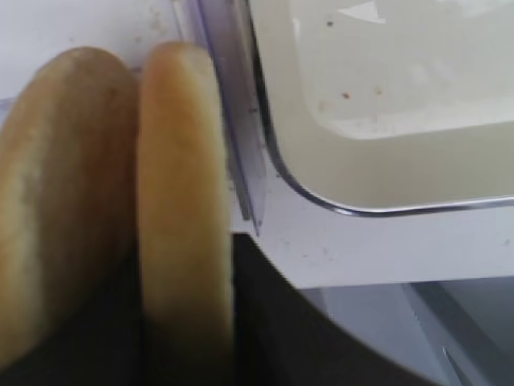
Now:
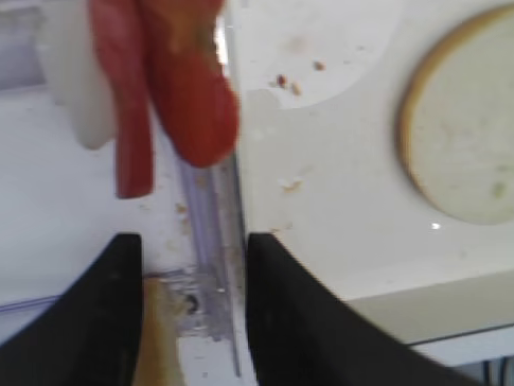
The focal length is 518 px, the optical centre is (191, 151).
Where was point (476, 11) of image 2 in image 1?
out of view
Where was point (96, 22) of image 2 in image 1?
out of view
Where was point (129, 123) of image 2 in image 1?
out of view
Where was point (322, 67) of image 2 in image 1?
out of view
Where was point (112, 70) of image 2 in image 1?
out of view
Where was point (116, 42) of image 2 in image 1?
out of view
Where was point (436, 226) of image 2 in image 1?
out of view
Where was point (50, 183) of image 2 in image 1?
out of view
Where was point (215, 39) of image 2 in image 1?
out of view
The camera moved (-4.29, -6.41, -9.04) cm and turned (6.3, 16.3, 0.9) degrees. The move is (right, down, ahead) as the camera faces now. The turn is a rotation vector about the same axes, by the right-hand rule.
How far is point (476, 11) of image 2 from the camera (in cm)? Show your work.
In image 1: out of view, so can't triangulate
Depth by eye ≈ 19.8 cm
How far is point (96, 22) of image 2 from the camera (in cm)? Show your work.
In image 1: out of view, so can't triangulate
Depth by eye ≈ 13.9 cm
